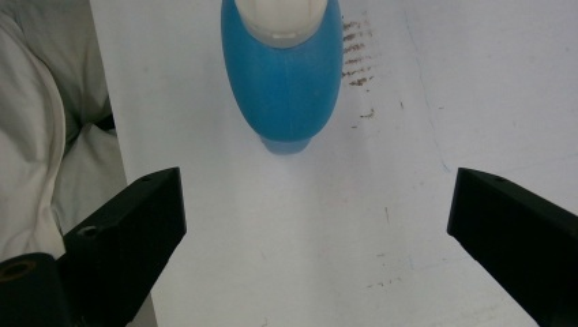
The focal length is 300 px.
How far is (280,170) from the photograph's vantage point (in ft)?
0.937

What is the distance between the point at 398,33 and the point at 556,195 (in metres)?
0.222

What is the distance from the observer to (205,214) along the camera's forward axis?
0.932 feet

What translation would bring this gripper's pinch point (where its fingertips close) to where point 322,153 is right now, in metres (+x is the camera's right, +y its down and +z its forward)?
(0.024, -0.016, 0.174)

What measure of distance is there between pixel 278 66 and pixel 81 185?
40.4cm

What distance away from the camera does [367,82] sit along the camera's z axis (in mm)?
288

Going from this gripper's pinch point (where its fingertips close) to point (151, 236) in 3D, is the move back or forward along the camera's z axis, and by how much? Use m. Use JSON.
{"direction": "back", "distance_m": 0.034}

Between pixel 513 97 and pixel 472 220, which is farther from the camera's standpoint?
pixel 513 97

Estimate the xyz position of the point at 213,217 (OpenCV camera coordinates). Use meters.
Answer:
(-0.072, 0.052, 0.284)

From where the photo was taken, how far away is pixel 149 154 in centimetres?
28.5

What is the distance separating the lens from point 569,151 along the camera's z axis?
11.40 inches

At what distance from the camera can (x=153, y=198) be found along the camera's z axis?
0.079 m

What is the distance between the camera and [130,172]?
0.285 metres

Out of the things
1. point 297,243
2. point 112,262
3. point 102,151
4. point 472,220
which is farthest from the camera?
point 102,151

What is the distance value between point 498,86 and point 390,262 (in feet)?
0.666

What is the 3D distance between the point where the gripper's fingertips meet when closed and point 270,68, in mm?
47

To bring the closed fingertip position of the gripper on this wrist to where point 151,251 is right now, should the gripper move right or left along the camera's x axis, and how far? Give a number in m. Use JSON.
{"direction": "left", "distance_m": 0.045}

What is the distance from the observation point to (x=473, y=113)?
289 millimetres

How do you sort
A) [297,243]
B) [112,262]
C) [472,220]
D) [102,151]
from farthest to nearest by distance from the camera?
[102,151] > [297,243] > [472,220] > [112,262]

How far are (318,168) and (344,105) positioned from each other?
66 mm

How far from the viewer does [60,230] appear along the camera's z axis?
0.391 meters

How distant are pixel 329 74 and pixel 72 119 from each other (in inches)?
18.11

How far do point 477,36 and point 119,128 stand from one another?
36.3 cm

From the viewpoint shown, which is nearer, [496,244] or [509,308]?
[496,244]

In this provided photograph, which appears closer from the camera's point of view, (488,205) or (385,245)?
(488,205)

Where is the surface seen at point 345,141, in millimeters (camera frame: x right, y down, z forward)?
(55, -21, 287)

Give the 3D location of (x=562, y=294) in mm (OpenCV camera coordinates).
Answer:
(59, 29, 64)
